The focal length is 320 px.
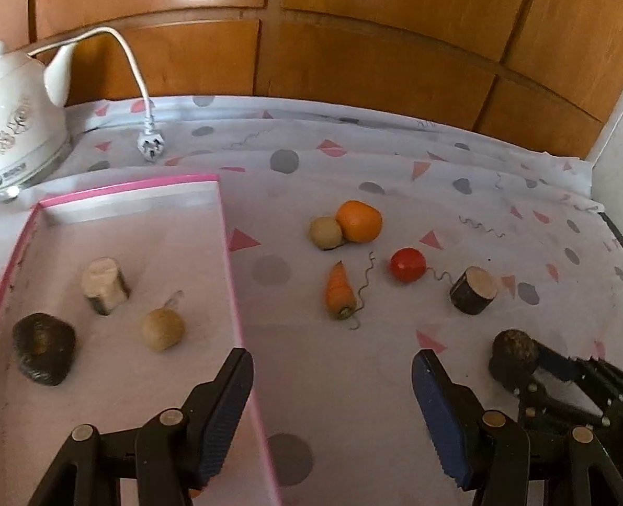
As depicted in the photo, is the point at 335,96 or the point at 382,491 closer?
the point at 382,491

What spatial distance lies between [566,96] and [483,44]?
0.797 feet

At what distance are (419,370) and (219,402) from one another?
65mm

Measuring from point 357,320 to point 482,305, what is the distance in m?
0.11

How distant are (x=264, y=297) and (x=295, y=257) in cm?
4.8

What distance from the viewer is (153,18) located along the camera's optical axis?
0.31 m

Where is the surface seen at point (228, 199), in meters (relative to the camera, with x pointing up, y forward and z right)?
(0.049, 0.288, -0.077)

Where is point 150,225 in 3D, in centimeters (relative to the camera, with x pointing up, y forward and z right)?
(2.5, 24.9, -13.7)

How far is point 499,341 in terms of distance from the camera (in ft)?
0.70

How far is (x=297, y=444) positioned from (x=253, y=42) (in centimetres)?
45.4

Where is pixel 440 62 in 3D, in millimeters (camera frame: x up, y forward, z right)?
(300, 408, 194)

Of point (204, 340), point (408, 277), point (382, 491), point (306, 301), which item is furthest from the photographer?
point (408, 277)

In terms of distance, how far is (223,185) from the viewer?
0.969 feet

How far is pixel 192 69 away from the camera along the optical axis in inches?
14.91

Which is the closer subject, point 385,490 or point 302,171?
point 385,490

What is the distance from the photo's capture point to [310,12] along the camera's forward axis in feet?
1.14

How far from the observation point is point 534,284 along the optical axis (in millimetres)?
285

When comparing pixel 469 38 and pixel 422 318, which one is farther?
pixel 469 38

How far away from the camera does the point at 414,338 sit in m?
0.22

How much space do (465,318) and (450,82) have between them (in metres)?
0.40

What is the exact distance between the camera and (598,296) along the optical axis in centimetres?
29.0

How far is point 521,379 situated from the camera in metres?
0.18

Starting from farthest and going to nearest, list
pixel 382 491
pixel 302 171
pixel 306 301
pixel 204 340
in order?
1. pixel 302 171
2. pixel 306 301
3. pixel 204 340
4. pixel 382 491
